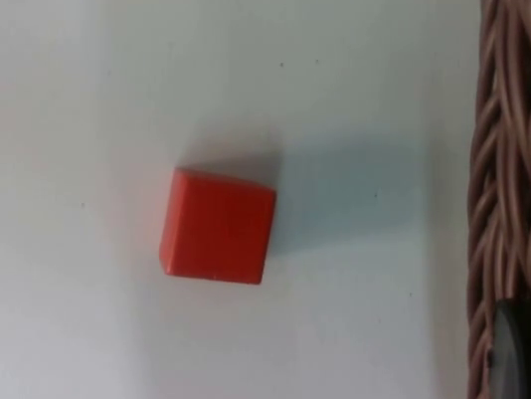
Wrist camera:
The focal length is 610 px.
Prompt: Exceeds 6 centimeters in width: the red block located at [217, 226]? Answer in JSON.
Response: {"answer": false}

